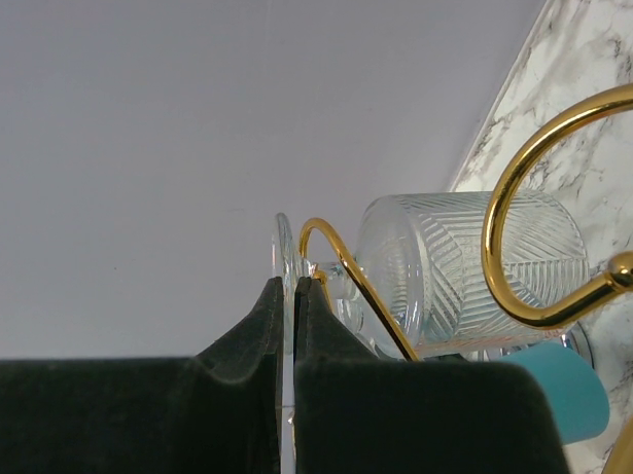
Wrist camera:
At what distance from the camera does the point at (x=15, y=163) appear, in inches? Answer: About 16.5 inches
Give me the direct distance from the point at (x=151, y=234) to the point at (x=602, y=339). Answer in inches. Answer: About 21.3 inches
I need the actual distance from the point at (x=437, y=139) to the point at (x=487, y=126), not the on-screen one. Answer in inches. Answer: About 2.5 inches
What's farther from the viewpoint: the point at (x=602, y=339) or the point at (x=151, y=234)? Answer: The point at (x=151, y=234)
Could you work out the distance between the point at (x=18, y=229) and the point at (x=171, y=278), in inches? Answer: About 8.2 inches
